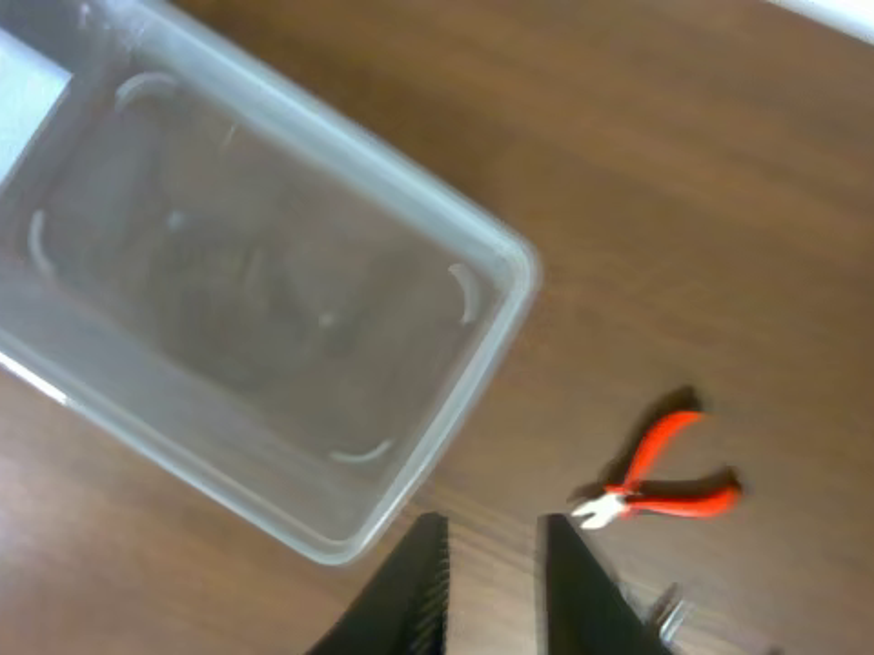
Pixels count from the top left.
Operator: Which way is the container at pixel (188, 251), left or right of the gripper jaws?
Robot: Left
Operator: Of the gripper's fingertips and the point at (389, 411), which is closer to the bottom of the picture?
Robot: The gripper's fingertips
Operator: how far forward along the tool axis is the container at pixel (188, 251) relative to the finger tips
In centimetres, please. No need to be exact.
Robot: 30 centimetres
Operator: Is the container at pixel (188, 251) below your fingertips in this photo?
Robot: No
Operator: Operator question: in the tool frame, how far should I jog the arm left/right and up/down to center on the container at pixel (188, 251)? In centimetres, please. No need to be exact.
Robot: Left: 20 centimetres; down: 4 centimetres
